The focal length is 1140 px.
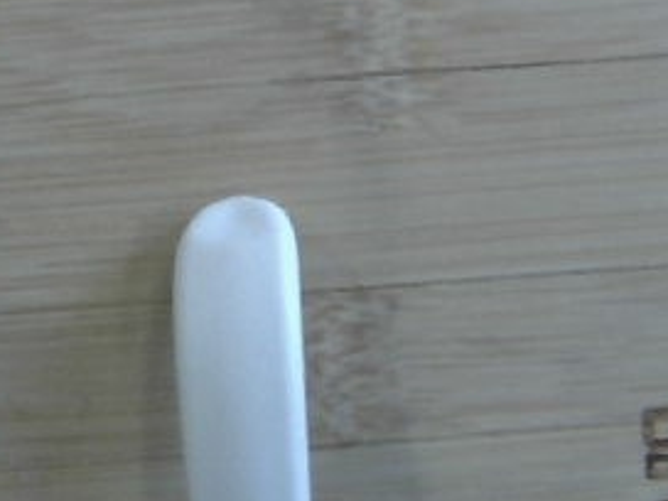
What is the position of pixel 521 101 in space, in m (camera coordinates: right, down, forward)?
(0.027, -0.021, 0.163)

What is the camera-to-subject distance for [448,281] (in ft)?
0.539

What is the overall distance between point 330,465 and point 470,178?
0.045 meters

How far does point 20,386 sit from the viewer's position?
0.534 ft

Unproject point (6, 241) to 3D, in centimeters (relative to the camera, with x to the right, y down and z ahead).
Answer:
(-4.6, -0.1, 16.1)

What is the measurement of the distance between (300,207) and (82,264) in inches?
1.26

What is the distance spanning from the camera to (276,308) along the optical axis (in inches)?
6.05

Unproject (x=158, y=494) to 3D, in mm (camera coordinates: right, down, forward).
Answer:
(-25, 34, 165)

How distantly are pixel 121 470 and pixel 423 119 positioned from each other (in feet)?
0.215

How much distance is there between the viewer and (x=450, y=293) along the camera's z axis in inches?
6.48

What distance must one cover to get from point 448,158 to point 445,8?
21mm

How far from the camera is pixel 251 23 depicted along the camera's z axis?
16.0 centimetres

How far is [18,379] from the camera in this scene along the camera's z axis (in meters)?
0.163

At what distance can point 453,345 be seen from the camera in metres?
0.165

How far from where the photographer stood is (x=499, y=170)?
0.163 meters

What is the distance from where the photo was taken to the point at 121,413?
164 mm

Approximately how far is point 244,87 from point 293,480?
0.054 metres
